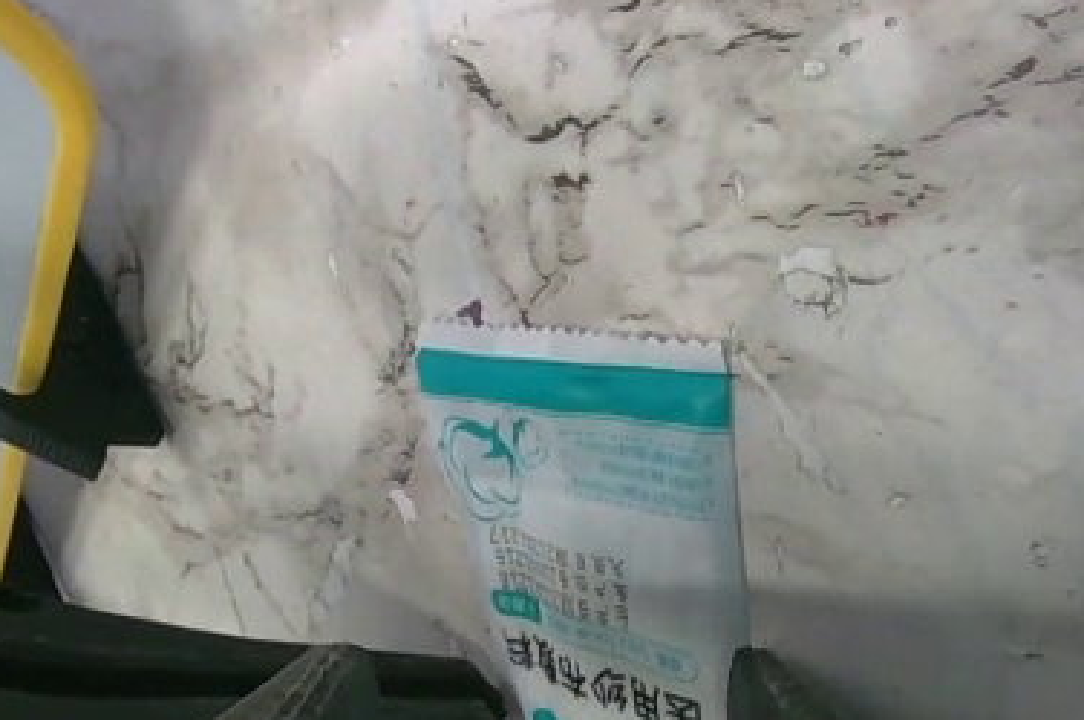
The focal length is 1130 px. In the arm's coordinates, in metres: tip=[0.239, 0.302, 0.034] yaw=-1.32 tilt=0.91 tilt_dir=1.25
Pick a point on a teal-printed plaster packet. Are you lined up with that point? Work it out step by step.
Teal-printed plaster packet: at (586, 450)
Going straight down, the gripper lands at: (660, 625)
Offset right in the picture ≈ -0.013 m
Offset up in the picture ≈ 0.024 m
Picture right, in the arm's axes = (cos(yaw), sin(yaw)) = (cos(-1.32), sin(-1.32)) = (0.248, -0.969)
Picture up, in the arm's axes = (-sin(yaw), cos(yaw)) = (0.969, 0.248)
Move = offset right · picture right + offset up · picture up = -0.013 · (0.248, -0.969) + 0.024 · (0.969, 0.248) = (0.020, 0.019) m
New position = tip + move = (0.239, 0.302) + (0.020, 0.019) = (0.259, 0.321) m
Length of the move = √(0.020² + 0.019²) = 0.028 m
Lined up (within 0.02 m)? 0.028 ≥ 0.02, so no
